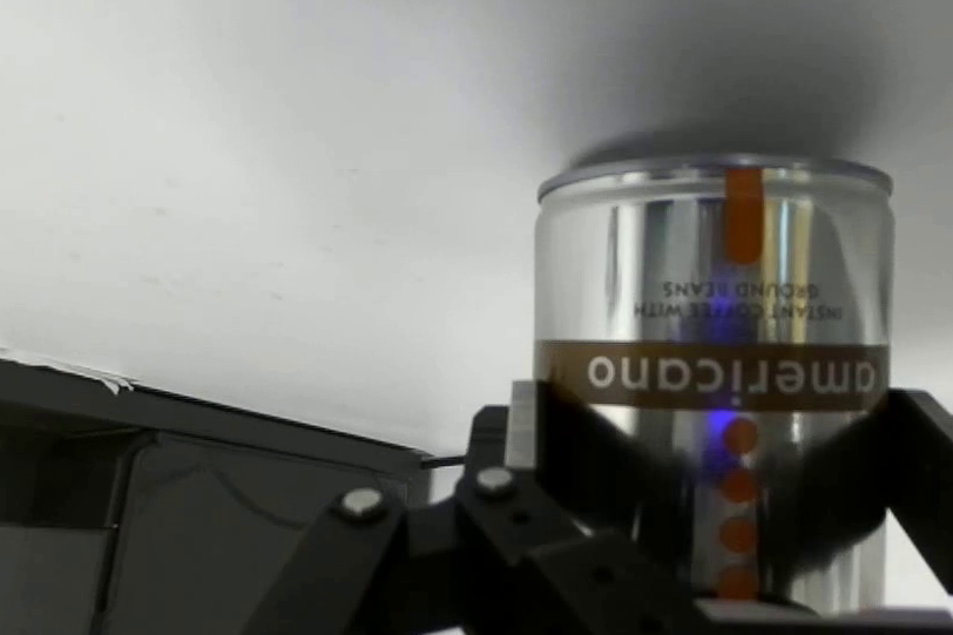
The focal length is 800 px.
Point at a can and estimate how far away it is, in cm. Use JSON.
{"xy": [710, 255], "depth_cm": 13.9}
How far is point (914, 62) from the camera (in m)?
0.144
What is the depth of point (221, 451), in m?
0.485
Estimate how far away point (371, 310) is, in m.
0.293
